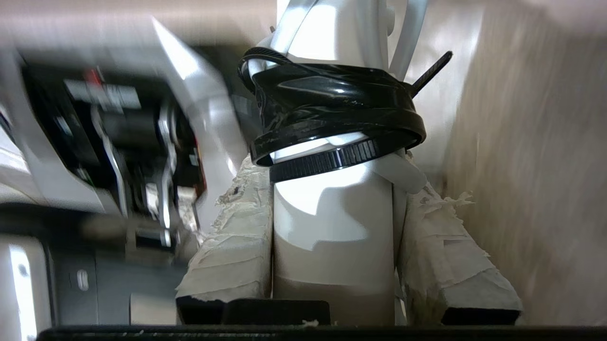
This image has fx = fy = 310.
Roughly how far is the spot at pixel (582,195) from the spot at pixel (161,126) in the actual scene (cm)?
64.9 cm

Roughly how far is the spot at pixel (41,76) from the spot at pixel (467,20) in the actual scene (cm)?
77.9 cm

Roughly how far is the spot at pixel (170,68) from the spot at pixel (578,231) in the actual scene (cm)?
59.1 cm

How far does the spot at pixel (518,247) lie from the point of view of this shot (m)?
0.475 m

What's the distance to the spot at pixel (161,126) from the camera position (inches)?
23.2 in

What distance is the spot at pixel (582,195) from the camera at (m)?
0.347 m

